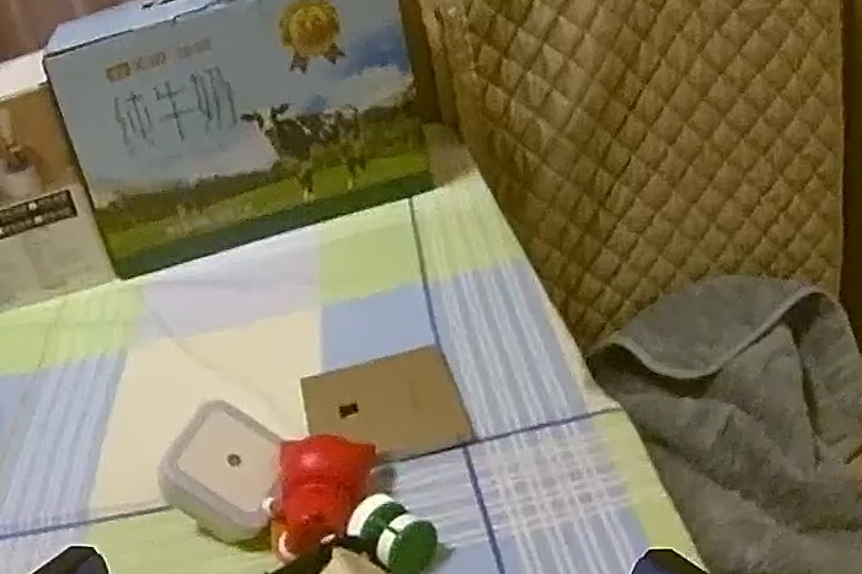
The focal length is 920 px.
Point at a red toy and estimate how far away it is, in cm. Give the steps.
Position in the image: (321, 475)
Edges: (276, 494), (359, 501)
Apparent size = √((359 - 276)² + (501 - 494)²) = 83 px
True size ≈ 4.3 cm
Distance from the camera = focal length · true size / apparent size = 920 · 4.3 / 83 = 47.7 cm
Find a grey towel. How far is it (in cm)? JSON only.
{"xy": [744, 391], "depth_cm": 81.6}
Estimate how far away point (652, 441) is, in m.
0.827
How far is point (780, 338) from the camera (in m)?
0.841
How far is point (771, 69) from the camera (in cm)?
81.6
